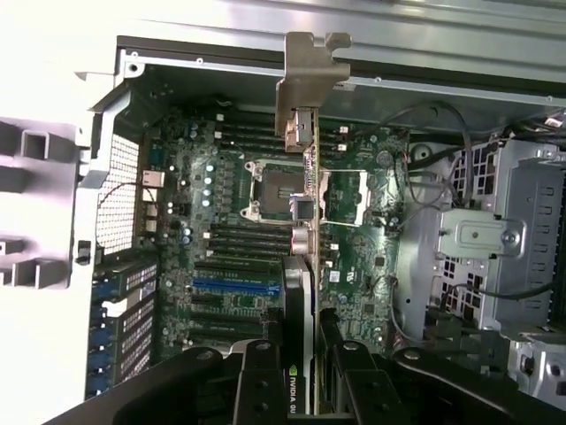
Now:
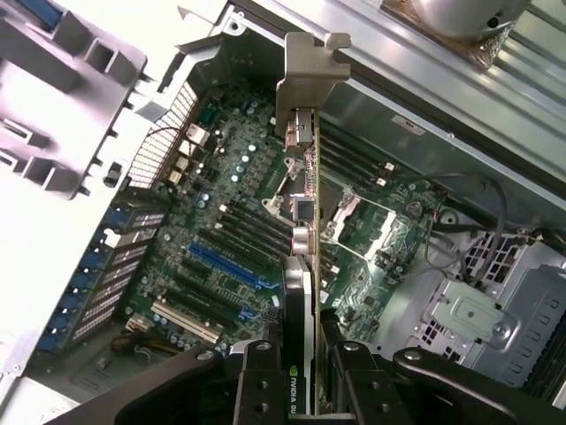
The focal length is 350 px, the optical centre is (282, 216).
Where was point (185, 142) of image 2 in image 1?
[145, 191]
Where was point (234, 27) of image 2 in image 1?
[134, 69]
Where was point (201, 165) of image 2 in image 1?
[170, 204]
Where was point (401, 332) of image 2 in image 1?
[424, 276]
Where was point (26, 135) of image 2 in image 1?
[1, 247]
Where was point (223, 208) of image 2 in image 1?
[207, 235]
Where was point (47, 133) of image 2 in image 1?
[19, 236]
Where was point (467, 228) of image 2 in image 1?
[442, 155]
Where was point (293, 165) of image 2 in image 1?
[254, 167]
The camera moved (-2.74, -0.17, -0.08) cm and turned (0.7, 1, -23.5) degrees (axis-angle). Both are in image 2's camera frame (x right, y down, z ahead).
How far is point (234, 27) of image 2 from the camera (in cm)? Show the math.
In image 1: (134, 69)
Lens distortion: small
With the camera's turn undone = (134, 69) rotated by (-0.7, -1, 23.5) degrees = (198, 25)
Parallax in x = 198 - 234 = -36 px
Pixels from centre = 198 - 282 = -84 px
Depth = (focal length · move right - pixels from centre · move ahead) / parallax = (350 · (-2.74) - (-84) · (-0.08)) / (-36) = (-959 - 6.72) / (-36) = -965.72 / (-36) = 26.8 cm
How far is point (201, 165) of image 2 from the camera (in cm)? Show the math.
In image 1: (170, 204)
Lens distortion: small
With the camera's turn undone = (170, 204) rotated by (-0.7, -1, 23.5) degrees = (177, 163)
Parallax in x = 177 - 201 = -24 px
Pixels from centre = 177 - 282 = -105 px
Depth = (focal length · move right - pixels from centre · move ahead) / parallax = (350 · (-2.74) - (-105) · (-0.08)) / (-24) = (-959 - 8.4) / (-24) = -967.4 / (-24) = 40.3 cm
